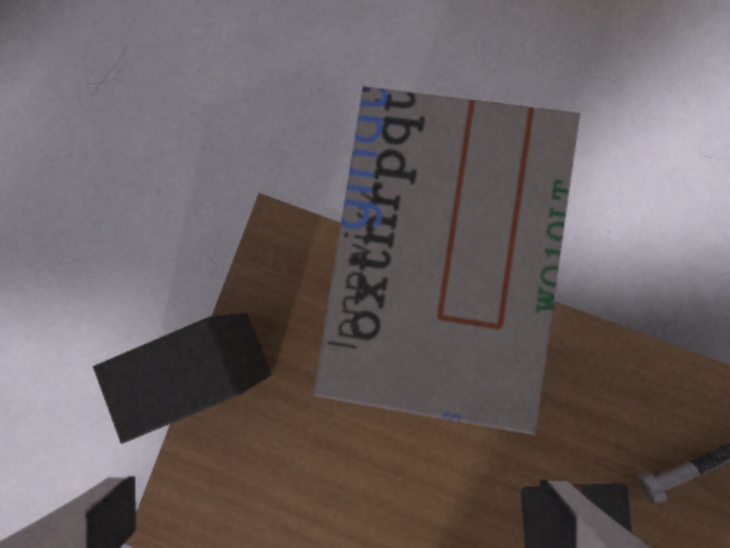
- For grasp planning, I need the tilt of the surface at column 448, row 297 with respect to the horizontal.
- roughly 0 degrees
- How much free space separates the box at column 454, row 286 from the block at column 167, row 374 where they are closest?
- roughly 4.9 cm
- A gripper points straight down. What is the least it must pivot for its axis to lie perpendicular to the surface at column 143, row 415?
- roughly 0 degrees
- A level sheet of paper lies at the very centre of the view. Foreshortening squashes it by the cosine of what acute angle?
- roughly 5 degrees
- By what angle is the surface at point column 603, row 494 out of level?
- roughly 0 degrees
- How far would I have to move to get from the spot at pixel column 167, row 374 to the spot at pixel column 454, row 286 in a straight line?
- roughly 14.3 cm
